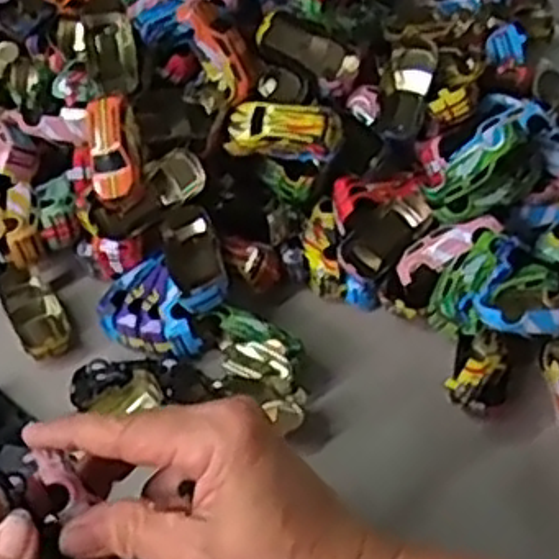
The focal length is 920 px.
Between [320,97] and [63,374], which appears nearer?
[63,374]

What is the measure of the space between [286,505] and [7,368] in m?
0.212

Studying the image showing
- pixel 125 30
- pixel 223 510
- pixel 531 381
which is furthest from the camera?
pixel 125 30

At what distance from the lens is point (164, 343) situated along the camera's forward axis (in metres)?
0.484

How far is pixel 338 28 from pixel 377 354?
188 millimetres

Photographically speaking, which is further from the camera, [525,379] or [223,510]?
[525,379]

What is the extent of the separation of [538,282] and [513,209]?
0.182 feet

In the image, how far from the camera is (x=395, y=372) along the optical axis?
0.479 metres

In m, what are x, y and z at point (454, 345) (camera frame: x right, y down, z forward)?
(0.090, 0.033, 0.479)

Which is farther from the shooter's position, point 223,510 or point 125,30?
point 125,30

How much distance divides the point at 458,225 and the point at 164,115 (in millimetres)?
177

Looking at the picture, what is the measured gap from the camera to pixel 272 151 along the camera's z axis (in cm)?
51.1

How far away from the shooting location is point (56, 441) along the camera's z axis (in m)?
0.356

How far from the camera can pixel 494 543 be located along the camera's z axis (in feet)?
1.398

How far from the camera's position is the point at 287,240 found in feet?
1.691

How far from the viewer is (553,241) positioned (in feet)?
1.660

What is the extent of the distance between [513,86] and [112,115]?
237mm

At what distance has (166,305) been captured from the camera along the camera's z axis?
0.484 metres

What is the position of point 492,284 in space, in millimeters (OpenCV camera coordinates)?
(110, 2, 481)

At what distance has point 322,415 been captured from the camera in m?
0.464

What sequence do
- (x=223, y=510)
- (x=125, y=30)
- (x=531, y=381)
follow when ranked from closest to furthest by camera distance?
(x=223, y=510) < (x=531, y=381) < (x=125, y=30)

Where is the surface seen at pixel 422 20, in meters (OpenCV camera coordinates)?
(0.089, -0.162, 0.569)
